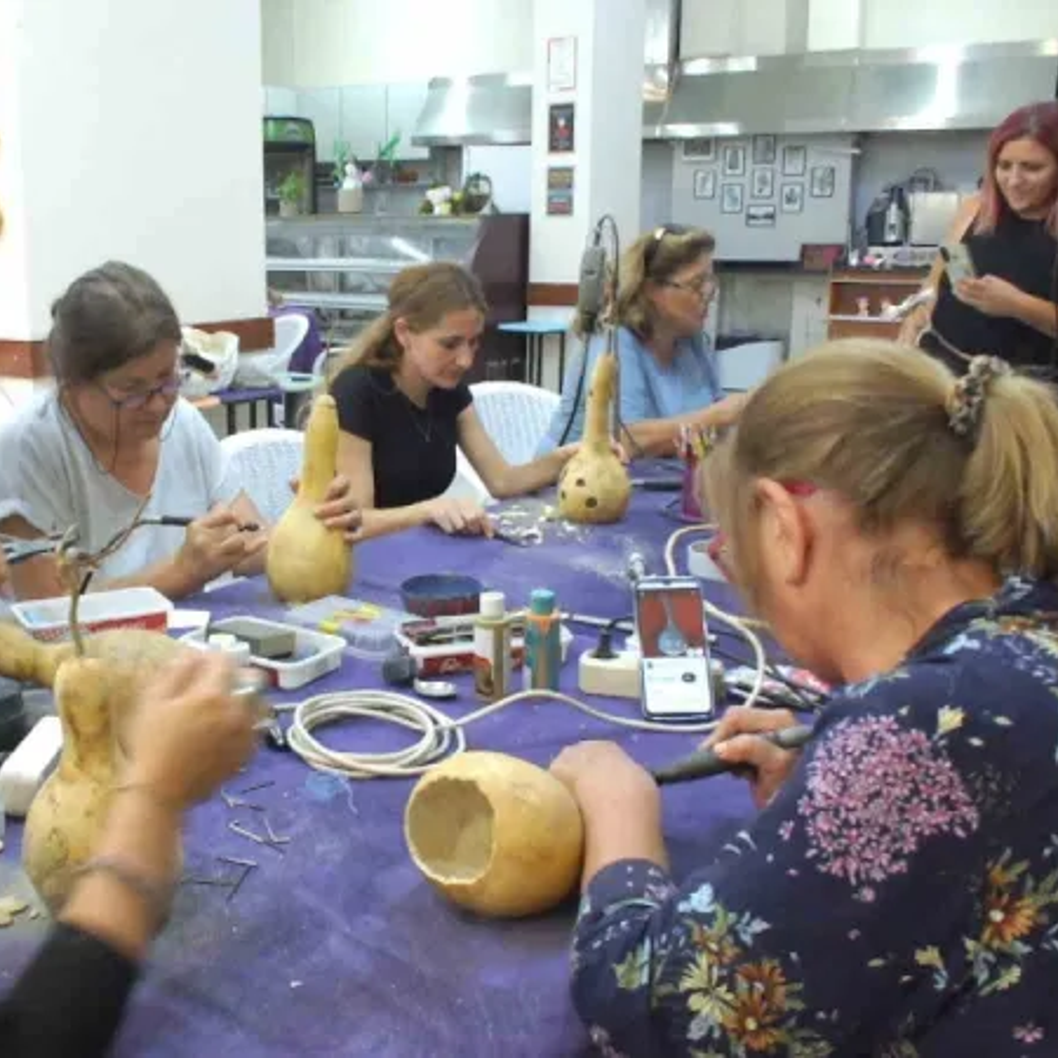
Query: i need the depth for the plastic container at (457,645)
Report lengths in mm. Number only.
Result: 2092
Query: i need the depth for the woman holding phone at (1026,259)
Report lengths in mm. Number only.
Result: 3469
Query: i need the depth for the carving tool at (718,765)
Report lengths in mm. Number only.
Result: 1665
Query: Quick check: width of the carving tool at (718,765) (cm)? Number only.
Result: 2.5
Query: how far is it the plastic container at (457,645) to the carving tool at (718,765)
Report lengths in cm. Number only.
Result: 48.2
